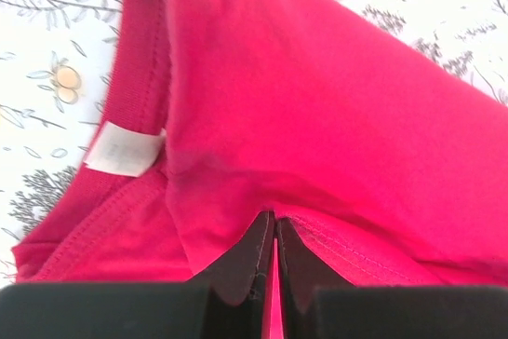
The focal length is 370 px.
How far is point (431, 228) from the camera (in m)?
0.183
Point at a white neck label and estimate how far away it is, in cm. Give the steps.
Location: (124, 149)
Opposite edges: (92, 145), (157, 155)
Apparent size = √((157 − 92)² + (155 − 145)²) = 66 px
Real size ≈ 2.6 cm
Depth = focal length × real size / apparent size = 370 × 2.6 / 66 = 14.6 cm
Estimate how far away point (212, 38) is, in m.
0.134
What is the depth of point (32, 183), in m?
0.177
